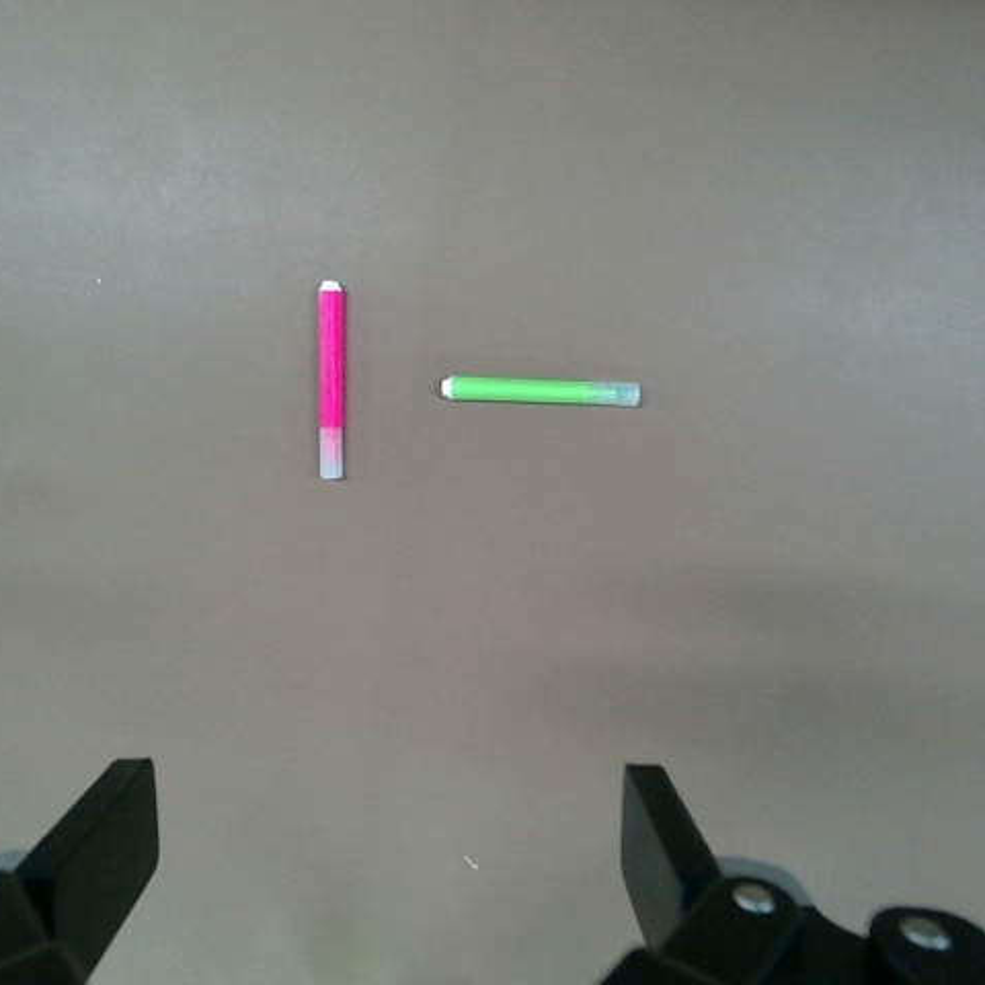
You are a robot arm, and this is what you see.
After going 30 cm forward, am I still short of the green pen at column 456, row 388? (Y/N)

Y.

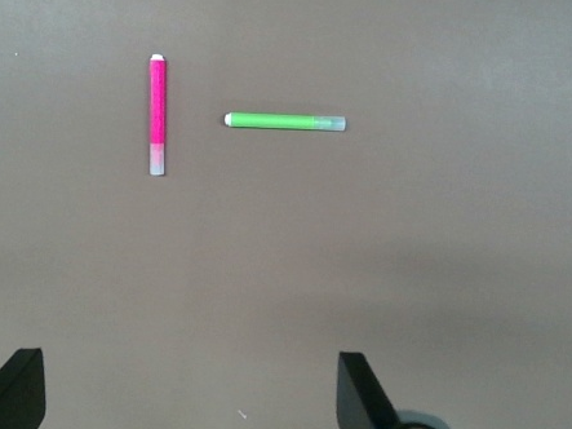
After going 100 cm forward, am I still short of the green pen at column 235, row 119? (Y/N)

N.

